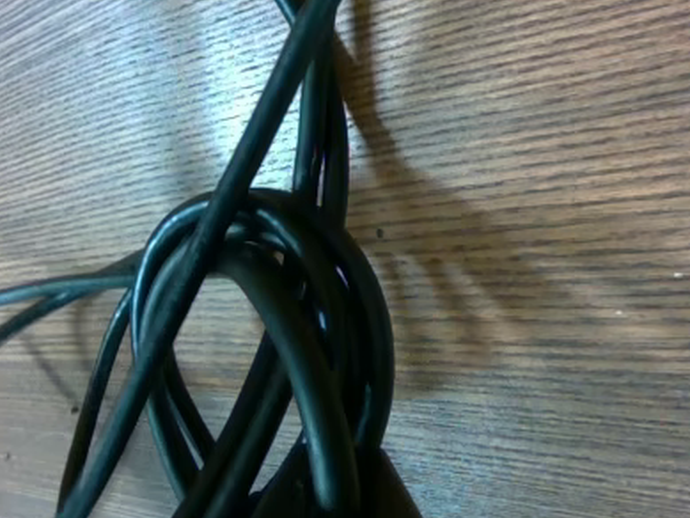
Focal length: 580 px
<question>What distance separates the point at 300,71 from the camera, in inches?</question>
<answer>approx. 4.4 inches</answer>
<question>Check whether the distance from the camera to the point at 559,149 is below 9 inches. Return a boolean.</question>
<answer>true</answer>
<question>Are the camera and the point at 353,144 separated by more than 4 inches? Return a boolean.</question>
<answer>true</answer>
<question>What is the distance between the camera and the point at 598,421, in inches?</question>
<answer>approx. 4.8 inches</answer>
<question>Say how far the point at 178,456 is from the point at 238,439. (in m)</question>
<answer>approx. 0.047 meters</answer>
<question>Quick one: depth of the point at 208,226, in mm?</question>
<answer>approx. 109 millimeters</answer>
